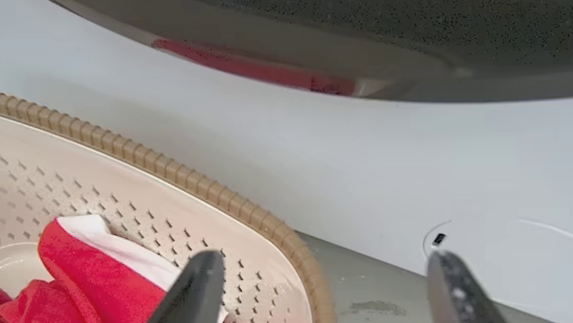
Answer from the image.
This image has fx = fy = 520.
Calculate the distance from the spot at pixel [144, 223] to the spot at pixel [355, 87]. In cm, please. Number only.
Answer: 20.3
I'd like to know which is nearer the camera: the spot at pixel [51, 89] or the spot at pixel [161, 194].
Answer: spot at pixel [161, 194]
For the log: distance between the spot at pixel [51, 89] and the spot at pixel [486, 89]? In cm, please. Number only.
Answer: 29.4
